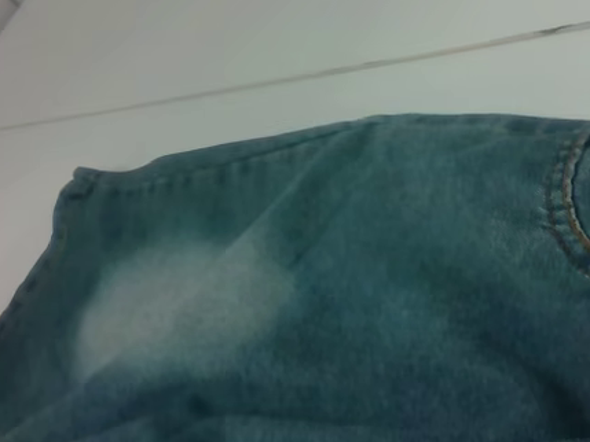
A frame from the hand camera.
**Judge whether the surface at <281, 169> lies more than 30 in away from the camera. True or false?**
False

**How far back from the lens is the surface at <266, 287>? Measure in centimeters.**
40.9 cm.

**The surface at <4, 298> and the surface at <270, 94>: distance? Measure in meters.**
~0.233 m

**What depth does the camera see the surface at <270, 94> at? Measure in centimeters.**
The depth is 52.9 cm.

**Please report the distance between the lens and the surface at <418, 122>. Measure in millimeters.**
383 mm.

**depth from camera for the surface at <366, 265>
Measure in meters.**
About 0.371 m from the camera.

